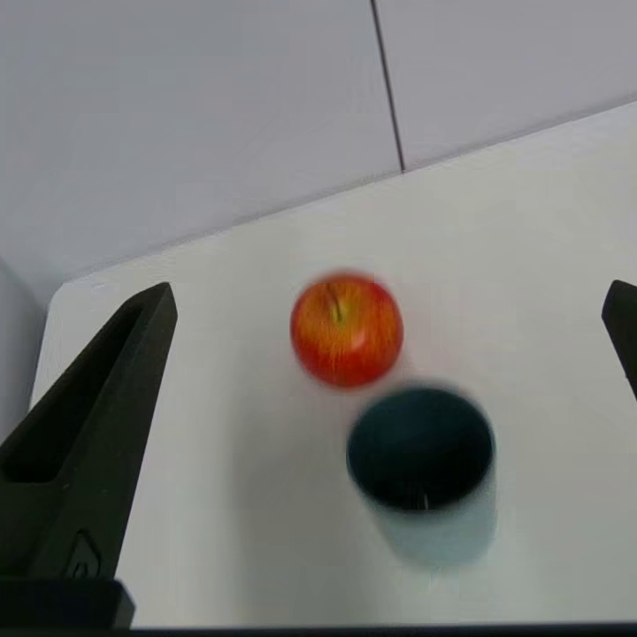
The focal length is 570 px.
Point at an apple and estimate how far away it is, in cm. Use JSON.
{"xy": [348, 334], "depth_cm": 36.4}
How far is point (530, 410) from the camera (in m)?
0.381
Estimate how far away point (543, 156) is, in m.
0.547
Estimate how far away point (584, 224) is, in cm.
47.9
